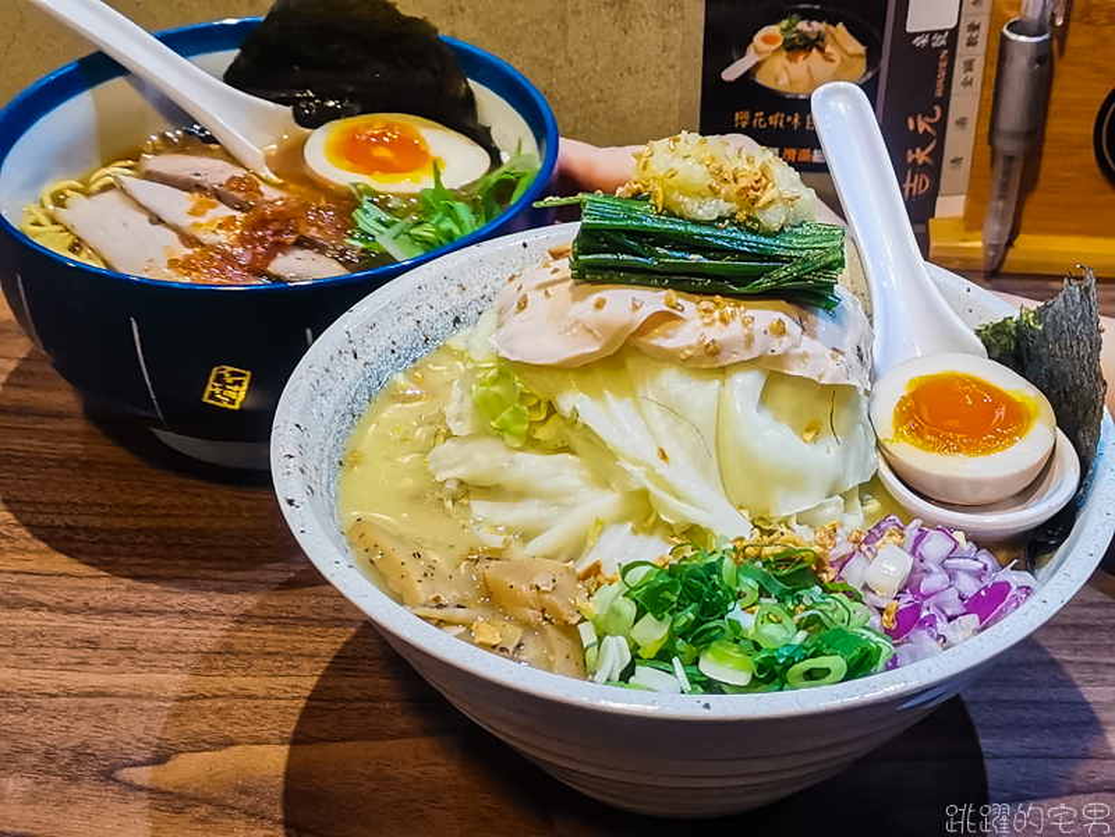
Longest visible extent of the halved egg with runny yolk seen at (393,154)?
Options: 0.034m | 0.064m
0.064m
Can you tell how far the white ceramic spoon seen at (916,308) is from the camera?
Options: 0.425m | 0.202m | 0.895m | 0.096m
0.425m
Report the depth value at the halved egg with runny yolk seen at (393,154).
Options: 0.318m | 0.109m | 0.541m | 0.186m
0.541m
